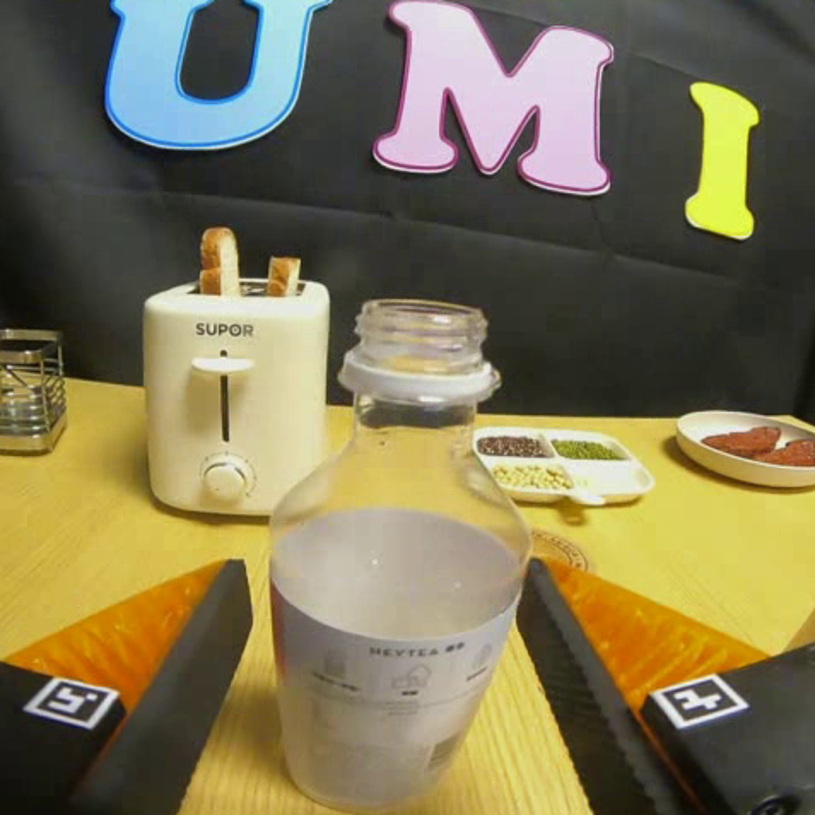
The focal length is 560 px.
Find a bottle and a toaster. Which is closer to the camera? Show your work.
Bottle: at (402, 542), depth ≈ 10.8 cm
Toaster: at (234, 349), depth ≈ 30.9 cm
Compare the depths: 10.8 < 30.9
Answer: bottle
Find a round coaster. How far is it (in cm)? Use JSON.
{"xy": [554, 545], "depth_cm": 34.4}
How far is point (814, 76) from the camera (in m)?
0.809
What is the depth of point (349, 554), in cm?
10.8
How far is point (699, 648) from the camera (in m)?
0.088
